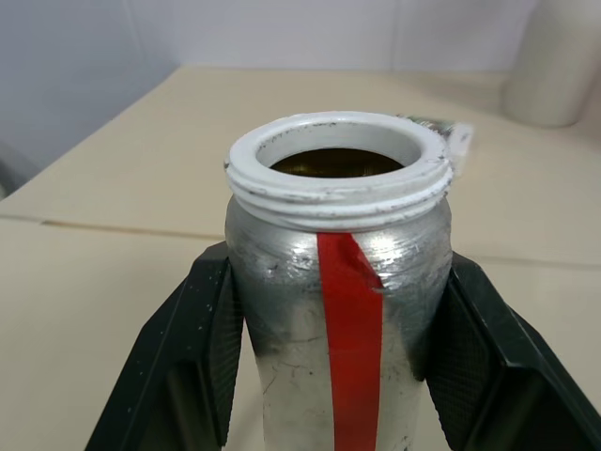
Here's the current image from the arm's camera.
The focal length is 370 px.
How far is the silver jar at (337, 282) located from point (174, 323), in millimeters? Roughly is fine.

They're about 28 millimetres apart.

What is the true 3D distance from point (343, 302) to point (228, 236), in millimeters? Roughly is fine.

Estimated: 25 millimetres.

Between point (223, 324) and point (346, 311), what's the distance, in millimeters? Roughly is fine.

Approximately 22 millimetres.

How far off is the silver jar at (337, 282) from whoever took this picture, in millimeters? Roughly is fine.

It's about 60 millimetres away.

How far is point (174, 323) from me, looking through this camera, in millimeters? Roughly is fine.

Close to 62 millimetres.

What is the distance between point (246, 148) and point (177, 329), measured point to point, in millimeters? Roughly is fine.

Around 35 millimetres, point to point.

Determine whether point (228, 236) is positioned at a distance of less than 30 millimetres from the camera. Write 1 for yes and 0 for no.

0

